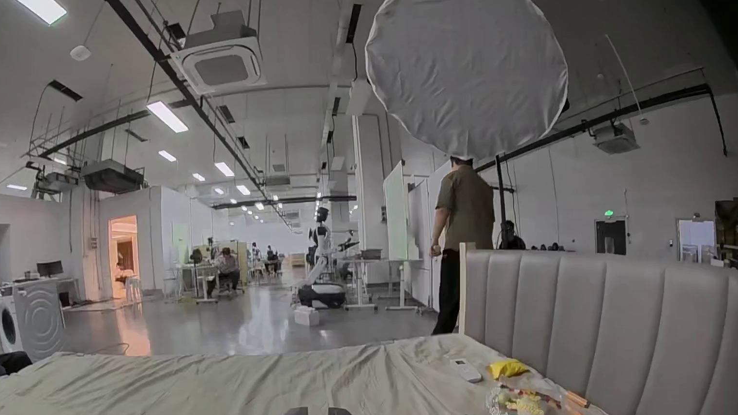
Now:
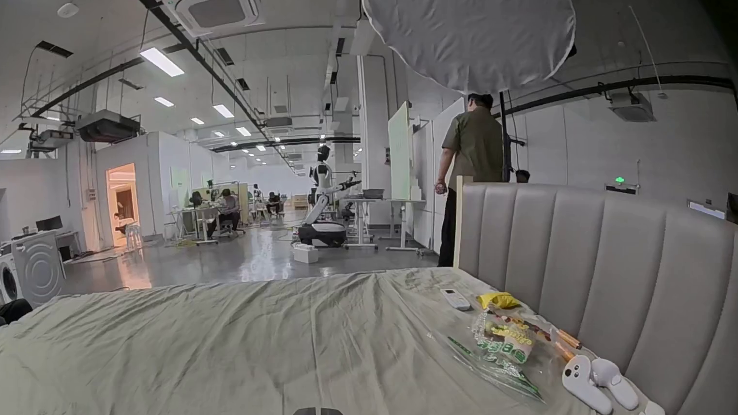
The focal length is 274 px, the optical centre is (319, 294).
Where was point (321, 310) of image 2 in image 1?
[336, 389]
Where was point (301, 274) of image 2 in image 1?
[303, 339]
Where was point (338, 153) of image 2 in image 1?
[334, 212]
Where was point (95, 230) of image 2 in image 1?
[94, 279]
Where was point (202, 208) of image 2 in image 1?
[202, 266]
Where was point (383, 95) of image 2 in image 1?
[377, 153]
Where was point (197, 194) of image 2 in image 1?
[197, 252]
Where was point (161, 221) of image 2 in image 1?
[161, 276]
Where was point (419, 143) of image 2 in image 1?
[415, 201]
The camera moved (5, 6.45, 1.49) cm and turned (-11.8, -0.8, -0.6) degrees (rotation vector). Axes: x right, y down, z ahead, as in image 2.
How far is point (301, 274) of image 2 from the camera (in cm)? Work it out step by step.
In image 1: (303, 339)
Lens distortion: small
Corrected for the turn = (303, 339) rotated by (11.8, 0.8, 0.6) degrees = (307, 282)
Disparity in y = 282 − 274 = 8 px, too small to triangulate
Depth by eye ≈ 287.5 cm
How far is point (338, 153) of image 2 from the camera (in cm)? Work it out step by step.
In image 1: (334, 212)
Lens distortion: too large to triangulate
Depth by eye ≈ 611.5 cm
